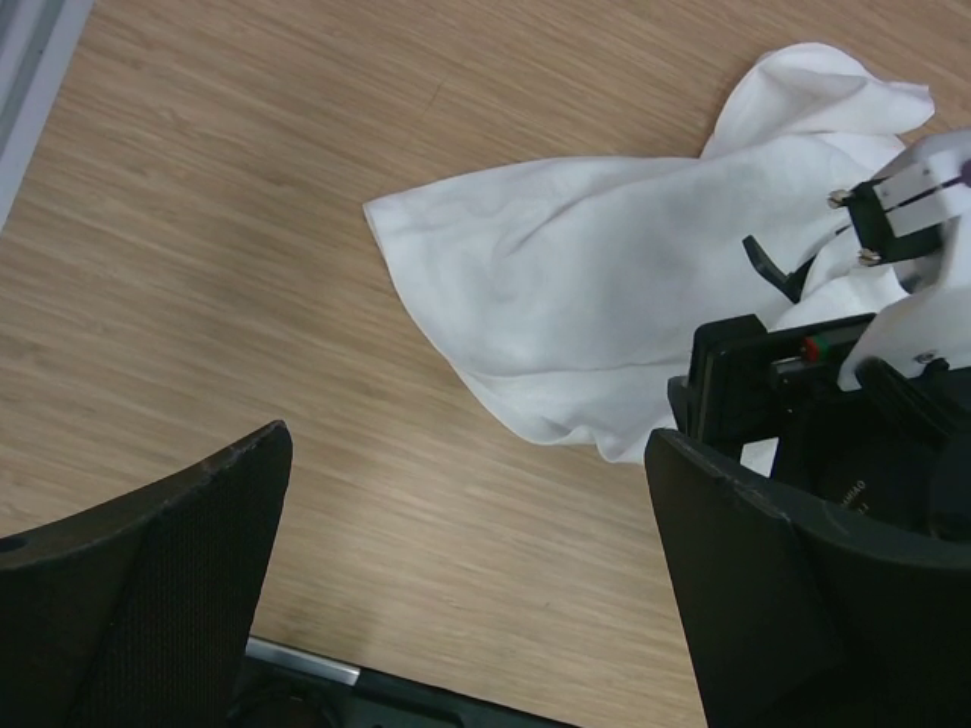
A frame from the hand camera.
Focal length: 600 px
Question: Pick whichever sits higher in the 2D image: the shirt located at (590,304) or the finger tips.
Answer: The shirt located at (590,304).

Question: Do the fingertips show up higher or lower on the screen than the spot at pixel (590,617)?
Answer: Higher.

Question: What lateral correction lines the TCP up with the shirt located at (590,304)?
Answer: Right by 0.067 m.

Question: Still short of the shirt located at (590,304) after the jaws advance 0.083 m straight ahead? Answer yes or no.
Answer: Yes.

